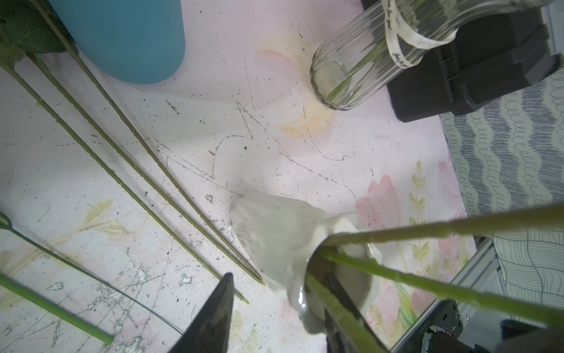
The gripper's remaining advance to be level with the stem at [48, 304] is 4.7 cm.
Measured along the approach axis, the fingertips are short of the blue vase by 12.0 cm.
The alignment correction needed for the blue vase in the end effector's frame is 11.7 cm to the left and 10.8 cm up.
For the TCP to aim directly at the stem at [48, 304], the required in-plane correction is 20.9 cm to the left and 9.4 cm down.
